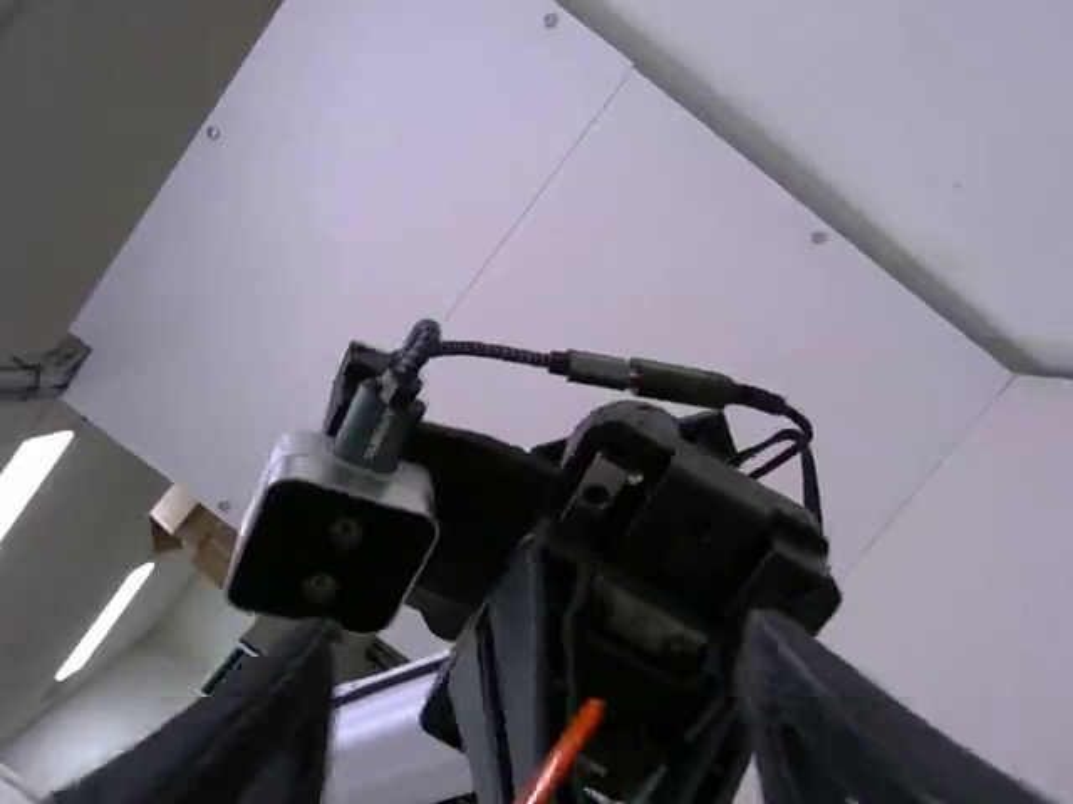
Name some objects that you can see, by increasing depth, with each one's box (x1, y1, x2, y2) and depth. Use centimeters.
orange stick: [515, 698, 605, 804]; 11.1 cm
fluorescent ceiling light: [0, 430, 74, 539]; 262.1 cm
cardboard box: [149, 486, 236, 588]; 271.5 cm
fluorescent ceiling light: [55, 563, 154, 682]; 423.8 cm

